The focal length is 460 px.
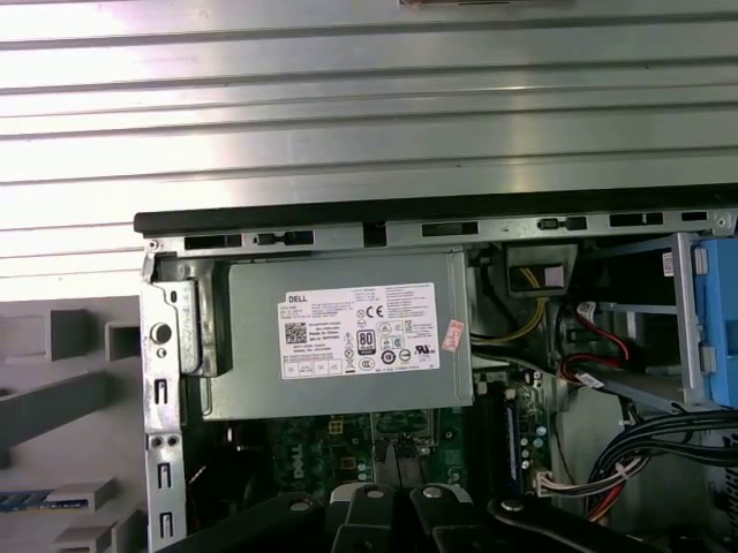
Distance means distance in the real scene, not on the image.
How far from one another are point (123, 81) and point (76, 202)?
112 millimetres

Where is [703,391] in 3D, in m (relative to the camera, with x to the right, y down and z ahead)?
(0.167, 0.054, 0.225)

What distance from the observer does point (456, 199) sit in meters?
0.217

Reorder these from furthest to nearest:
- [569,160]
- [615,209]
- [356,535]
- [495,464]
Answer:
1. [569,160]
2. [495,464]
3. [615,209]
4. [356,535]

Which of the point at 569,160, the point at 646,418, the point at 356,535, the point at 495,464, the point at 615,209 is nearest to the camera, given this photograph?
the point at 356,535

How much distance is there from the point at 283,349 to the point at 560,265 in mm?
146

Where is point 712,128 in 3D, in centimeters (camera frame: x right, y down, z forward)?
(30.3, -13.6, 39.8)

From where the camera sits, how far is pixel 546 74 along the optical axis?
39.7cm

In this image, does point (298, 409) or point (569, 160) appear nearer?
point (298, 409)

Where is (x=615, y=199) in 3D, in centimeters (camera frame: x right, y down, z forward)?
(11.9, -4.0, 21.9)

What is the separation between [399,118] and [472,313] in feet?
0.588

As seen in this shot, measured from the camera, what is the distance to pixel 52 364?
1.215 ft

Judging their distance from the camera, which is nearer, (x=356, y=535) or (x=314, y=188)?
(x=356, y=535)

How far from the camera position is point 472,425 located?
0.366 metres

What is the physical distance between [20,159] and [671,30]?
1.902ft

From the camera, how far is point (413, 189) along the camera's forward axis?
0.390 meters

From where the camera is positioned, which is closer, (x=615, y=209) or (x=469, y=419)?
(x=615, y=209)

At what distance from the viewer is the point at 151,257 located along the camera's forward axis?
21.4cm

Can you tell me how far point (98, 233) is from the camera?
1.257 ft

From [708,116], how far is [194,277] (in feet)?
1.472

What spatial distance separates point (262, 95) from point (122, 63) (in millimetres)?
124

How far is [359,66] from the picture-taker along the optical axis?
0.393m

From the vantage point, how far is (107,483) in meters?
0.364
